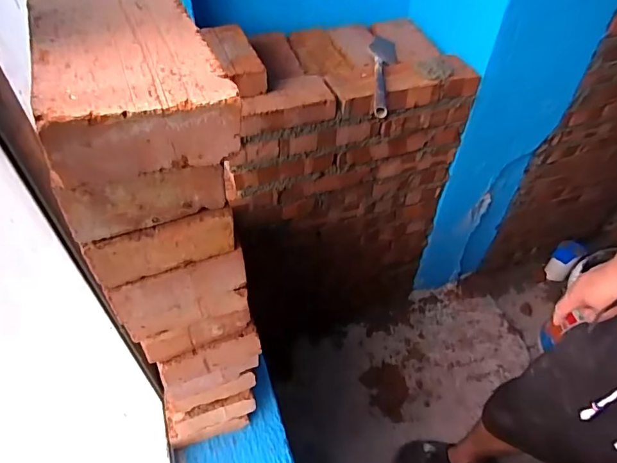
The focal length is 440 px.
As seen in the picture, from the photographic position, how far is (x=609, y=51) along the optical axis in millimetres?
1001

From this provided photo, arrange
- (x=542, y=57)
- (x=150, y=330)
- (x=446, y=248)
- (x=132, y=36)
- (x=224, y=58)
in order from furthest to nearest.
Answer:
(x=446, y=248)
(x=542, y=57)
(x=224, y=58)
(x=150, y=330)
(x=132, y=36)

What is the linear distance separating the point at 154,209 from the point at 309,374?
1.116m

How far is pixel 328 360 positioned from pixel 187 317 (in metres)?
1.025

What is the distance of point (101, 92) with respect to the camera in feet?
0.779

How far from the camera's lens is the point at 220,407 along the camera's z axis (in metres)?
0.544

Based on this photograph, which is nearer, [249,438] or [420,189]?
[249,438]

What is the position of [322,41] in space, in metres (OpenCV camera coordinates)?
(0.034, -0.449, 1.032)

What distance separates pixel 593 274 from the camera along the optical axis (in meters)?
0.607

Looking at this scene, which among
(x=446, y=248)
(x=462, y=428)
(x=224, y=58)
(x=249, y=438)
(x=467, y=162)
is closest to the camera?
(x=249, y=438)

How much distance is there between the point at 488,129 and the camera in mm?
1068

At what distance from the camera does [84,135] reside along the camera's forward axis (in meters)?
0.228

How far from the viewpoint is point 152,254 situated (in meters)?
0.311

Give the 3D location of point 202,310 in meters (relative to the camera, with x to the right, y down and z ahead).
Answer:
(-0.094, 0.070, 0.389)

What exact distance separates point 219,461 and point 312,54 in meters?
0.839

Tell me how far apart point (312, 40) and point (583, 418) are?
35.89 inches

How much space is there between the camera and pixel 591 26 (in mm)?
948

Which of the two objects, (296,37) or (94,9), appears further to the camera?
(296,37)

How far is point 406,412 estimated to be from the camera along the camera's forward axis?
127.0 centimetres

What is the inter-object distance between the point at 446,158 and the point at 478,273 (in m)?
0.645

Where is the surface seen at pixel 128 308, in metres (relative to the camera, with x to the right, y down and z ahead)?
(-0.138, 0.059, 0.335)

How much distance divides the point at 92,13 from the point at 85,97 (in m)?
0.115

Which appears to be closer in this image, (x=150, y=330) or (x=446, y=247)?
(x=150, y=330)
